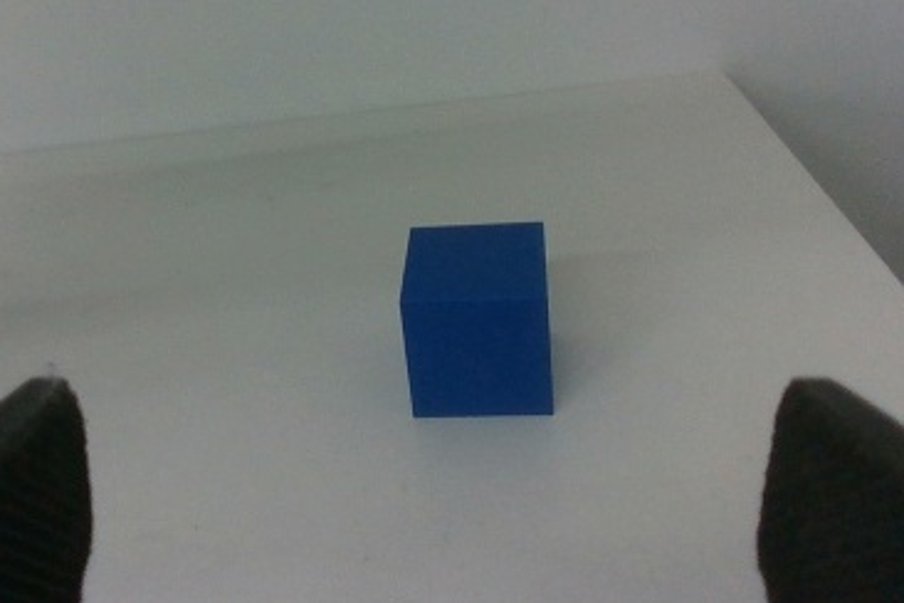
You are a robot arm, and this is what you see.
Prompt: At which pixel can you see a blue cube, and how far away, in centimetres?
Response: (477,322), 37.0 cm

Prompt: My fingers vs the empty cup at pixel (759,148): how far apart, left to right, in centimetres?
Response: Not in frame

